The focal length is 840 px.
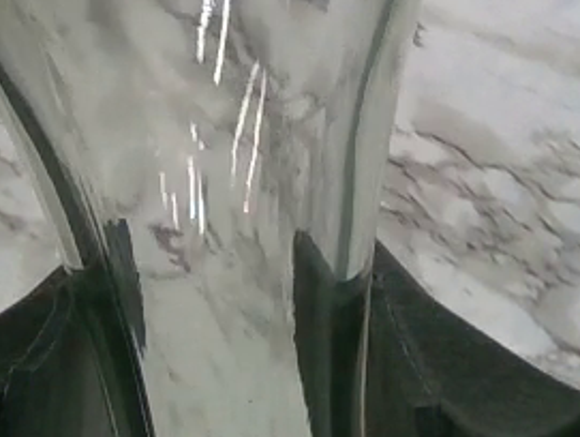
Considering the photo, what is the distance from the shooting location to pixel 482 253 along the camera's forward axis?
41.9cm

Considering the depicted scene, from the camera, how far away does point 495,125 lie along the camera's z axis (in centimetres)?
42.7

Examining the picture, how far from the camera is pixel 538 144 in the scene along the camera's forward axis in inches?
16.78

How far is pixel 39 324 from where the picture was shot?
0.329 ft

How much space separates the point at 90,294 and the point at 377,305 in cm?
3.8

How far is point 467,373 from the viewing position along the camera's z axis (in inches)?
3.31

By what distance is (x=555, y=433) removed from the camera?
0.041 metres

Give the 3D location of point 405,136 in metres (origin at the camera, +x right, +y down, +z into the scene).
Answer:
(0.058, -0.042, 0.426)

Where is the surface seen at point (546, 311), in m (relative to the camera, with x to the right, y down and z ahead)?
(0.125, 0.045, 0.416)

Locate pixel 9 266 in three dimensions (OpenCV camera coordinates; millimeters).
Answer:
(-138, 23, 415)

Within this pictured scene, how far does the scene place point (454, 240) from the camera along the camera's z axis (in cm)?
42.0

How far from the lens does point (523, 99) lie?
0.429 m

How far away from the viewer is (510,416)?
0.071 meters
